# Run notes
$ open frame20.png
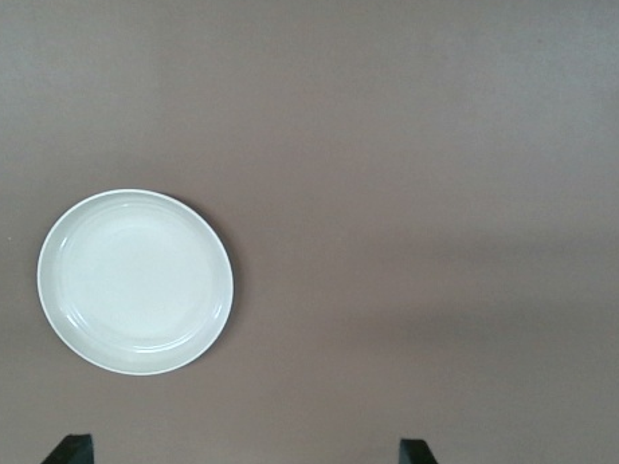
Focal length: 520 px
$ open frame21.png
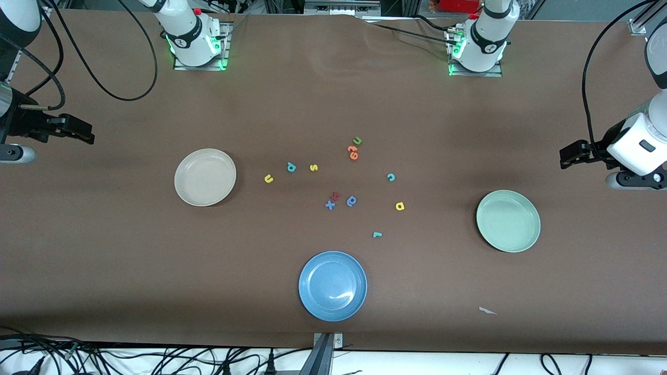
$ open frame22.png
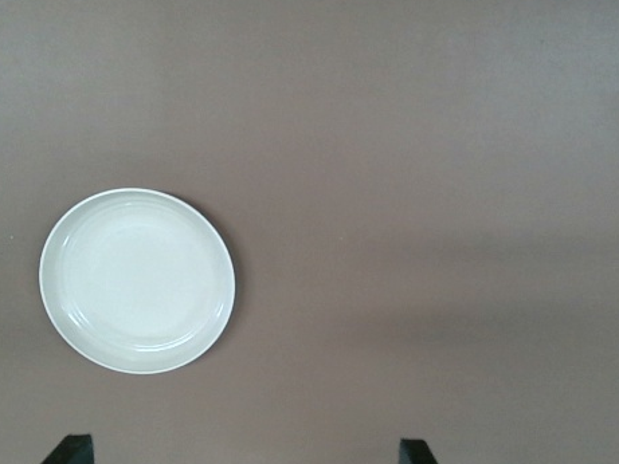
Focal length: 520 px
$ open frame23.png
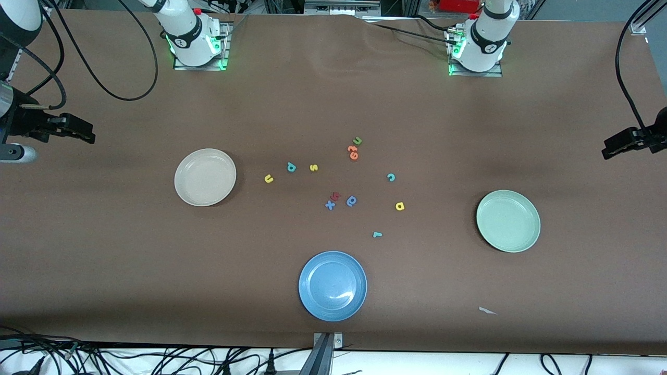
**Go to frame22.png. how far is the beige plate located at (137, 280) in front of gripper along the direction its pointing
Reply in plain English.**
About 0.391 metres along the axis.

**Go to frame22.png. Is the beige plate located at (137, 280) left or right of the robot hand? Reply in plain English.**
Left.

